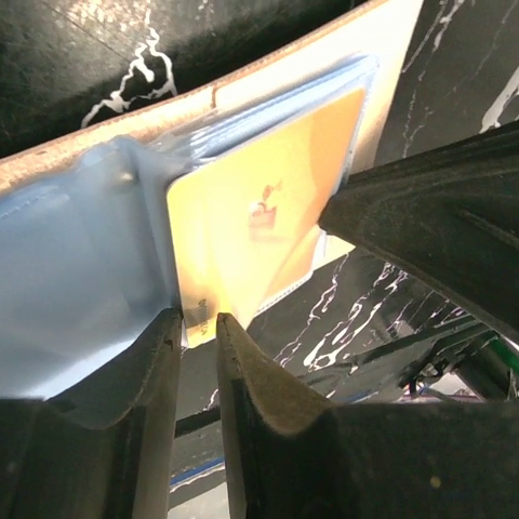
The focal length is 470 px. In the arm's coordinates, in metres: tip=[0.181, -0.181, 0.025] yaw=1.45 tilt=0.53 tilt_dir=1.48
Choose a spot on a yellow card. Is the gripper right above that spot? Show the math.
Yellow card: pixel (244, 204)
Where the gripper would land: (196, 319)
Gap right in the picture ≈ 0.016 m
Gap up in the picture ≈ 0.041 m
Picture right, in the arm's axes = (cos(yaw), sin(yaw)) = (cos(1.45), sin(1.45)) = (0.121, 0.993)
Picture up, in the arm's axes = (-sin(yaw), cos(yaw)) = (-0.993, 0.121)
Move = gap right * picture right + gap up * picture up = 0.016 * (0.121, 0.993) + 0.041 * (-0.993, 0.121) = (-0.039, 0.021) m
Goal = tip + move = (0.181, -0.181) + (-0.039, 0.021) = (0.142, -0.160) m
Length of the move = sqrt((-0.039)^2 + 0.021^2) = 0.044 m
Lined up (within 0.02 m)? 0.044 >= 0.02, so no
